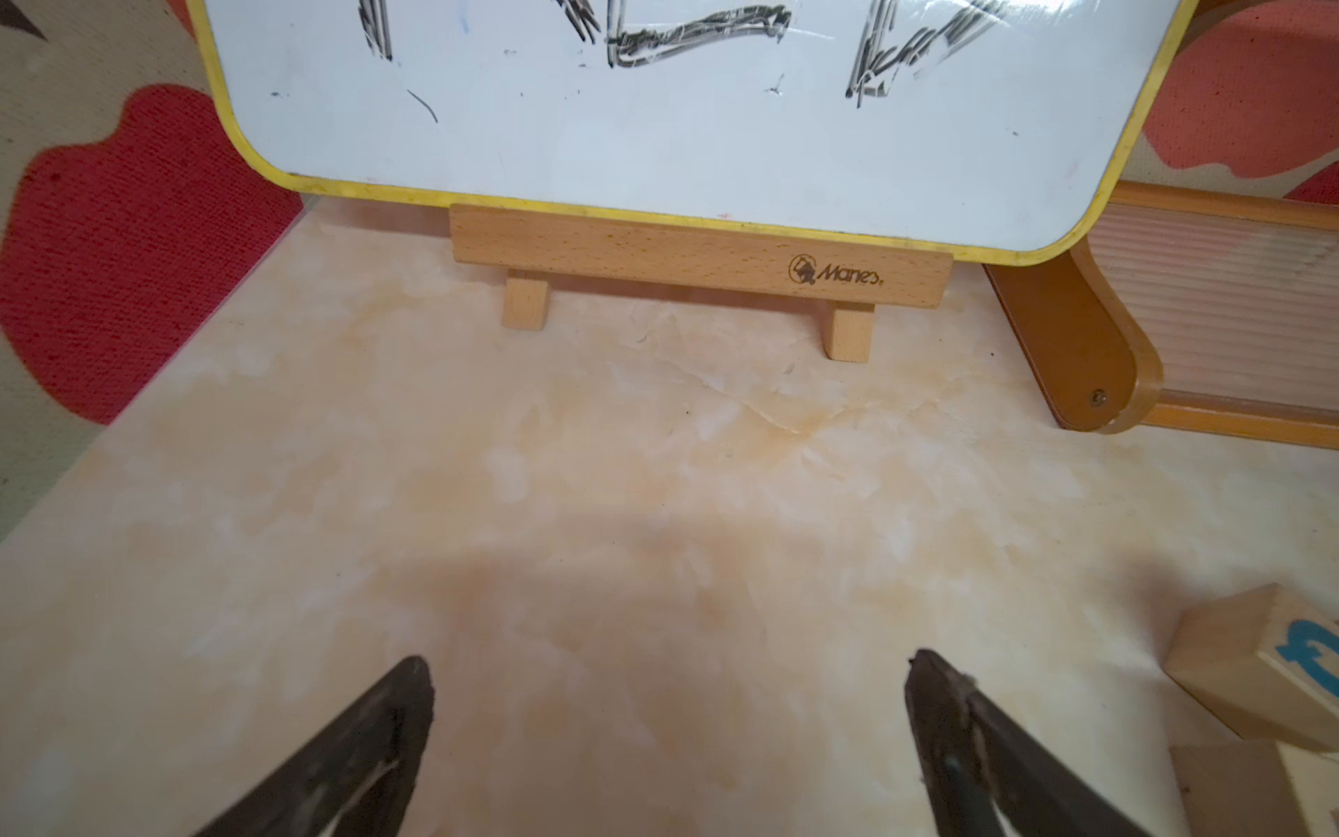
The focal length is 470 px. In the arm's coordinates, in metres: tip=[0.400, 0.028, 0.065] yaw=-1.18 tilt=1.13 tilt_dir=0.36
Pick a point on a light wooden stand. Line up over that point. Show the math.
Light wooden stand: at (541, 245)
Going straight down, the gripper lands at: (647, 715)
Gap right in the picture ≈ -0.046 m
Gap up in the picture ≈ 0.138 m
Picture right, in the arm's axes = (cos(yaw), sin(yaw)) = (cos(-1.18), sin(-1.18)) = (0.381, -0.925)
Picture up, in the arm's axes = (-sin(yaw), cos(yaw)) = (0.925, 0.381)
Move = gap right × picture right + gap up × picture up = -0.046 × (0.381, -0.925) + 0.138 × (0.925, 0.381) = (0.110, 0.095) m
Goal = tip + move = (0.400, 0.028) + (0.110, 0.095) = (0.510, 0.123) m
Length of the move = √(0.110² + 0.095²) = 0.145 m
Lined up already (within 0.02 m)? 0.145 ≥ 0.02, so no
